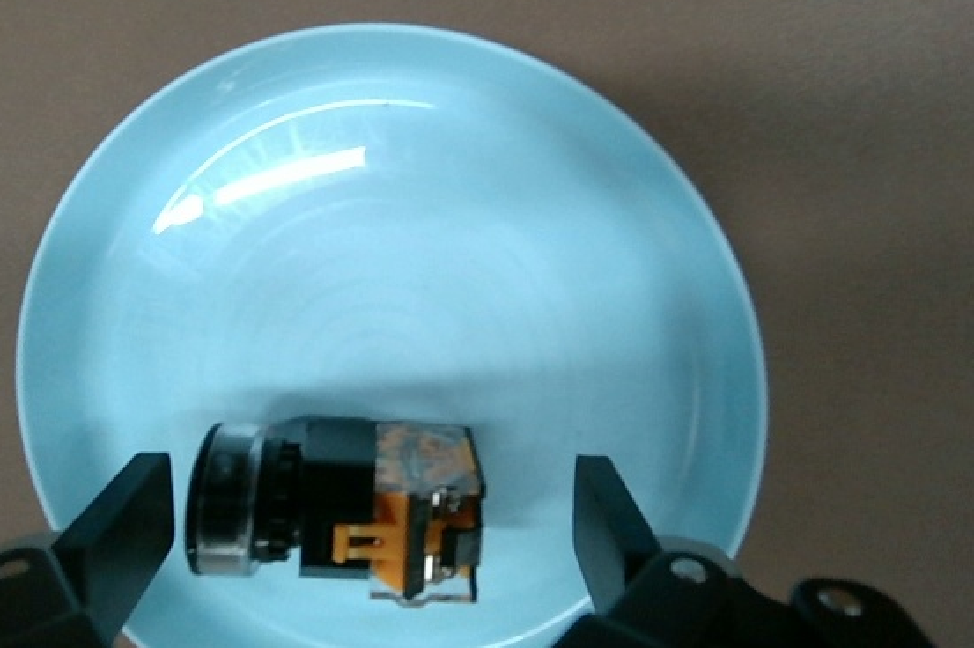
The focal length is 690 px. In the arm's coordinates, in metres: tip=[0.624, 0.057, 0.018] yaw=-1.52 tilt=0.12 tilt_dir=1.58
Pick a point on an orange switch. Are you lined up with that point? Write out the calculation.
Orange switch: at (358, 511)
Spot straight below the gripper: (373, 492)
Gap right in the picture ≈ -0.001 m
Gap up in the picture ≈ 0.002 m
Picture right, in the arm's axes = (cos(yaw), sin(yaw)) = (cos(-1.52), sin(-1.52)) = (0.051, -0.999)
Picture up, in the arm's axes = (-sin(yaw), cos(yaw)) = (0.999, 0.051)
Move = gap right × picture right + gap up × picture up = -0.001 × (0.051, -0.999) + 0.002 × (0.999, 0.051) = (0.002, 0.001) m
Goal = tip + move = (0.624, 0.057) + (0.002, 0.001) = (0.626, 0.058) m
Distance to move = √(0.002² + 0.001²) = 0.002 m
Lined up (within 0.02 m)? 0.002 < 0.02, so yes
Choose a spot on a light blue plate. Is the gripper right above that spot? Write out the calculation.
Light blue plate: at (376, 194)
Spot straight below the gripper: (373, 492)
Gap right in the picture ≈ -0.001 m
Gap up in the picture ≈ 0.071 m
Picture right, in the arm's axes = (cos(yaw), sin(yaw)) = (cos(-1.52), sin(-1.52)) = (0.051, -0.999)
Picture up, in the arm's axes = (-sin(yaw), cos(yaw)) = (0.999, 0.051)
Move = gap right × picture right + gap up × picture up = -0.001 × (0.051, -0.999) + 0.071 × (0.999, 0.051) = (0.071, 0.005) m
Goal = tip + move = (0.624, 0.057) + (0.071, 0.005) = (0.695, 0.062) m
Distance to move = √(0.071² + 0.005²) = 0.071 m
Lined up (within 0.02 m)? 0.071 ≥ 0.02, so no
